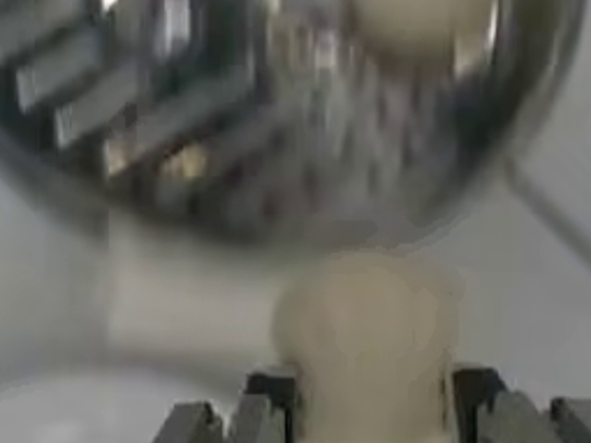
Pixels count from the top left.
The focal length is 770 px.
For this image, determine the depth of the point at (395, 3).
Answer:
14.7 inches
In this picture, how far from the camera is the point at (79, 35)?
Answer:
13.7 inches
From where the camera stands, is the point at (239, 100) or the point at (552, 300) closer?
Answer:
The point at (239, 100)
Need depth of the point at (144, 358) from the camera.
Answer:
18.8 inches
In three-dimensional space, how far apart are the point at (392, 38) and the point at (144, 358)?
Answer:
9.7 inches
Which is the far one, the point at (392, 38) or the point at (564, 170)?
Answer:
The point at (564, 170)
